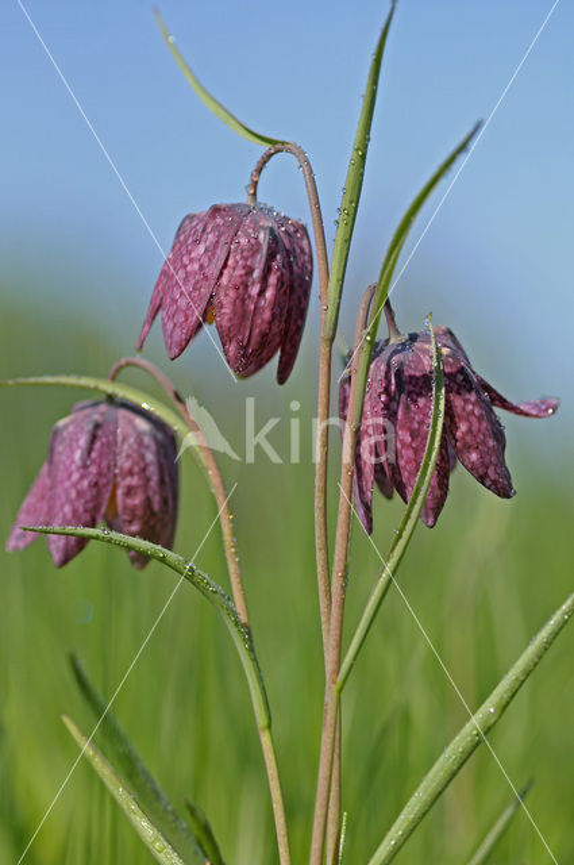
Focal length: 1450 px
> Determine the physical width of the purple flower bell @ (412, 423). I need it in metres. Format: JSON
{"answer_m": 0.031}
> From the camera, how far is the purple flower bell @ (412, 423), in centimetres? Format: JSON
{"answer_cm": 27.9}
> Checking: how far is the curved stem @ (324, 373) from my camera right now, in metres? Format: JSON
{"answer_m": 0.270}
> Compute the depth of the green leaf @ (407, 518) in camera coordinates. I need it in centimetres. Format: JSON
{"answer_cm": 26.5}
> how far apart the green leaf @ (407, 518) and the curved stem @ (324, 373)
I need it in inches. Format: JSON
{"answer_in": 1.2}
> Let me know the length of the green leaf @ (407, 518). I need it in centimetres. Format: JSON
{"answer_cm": 7.0}
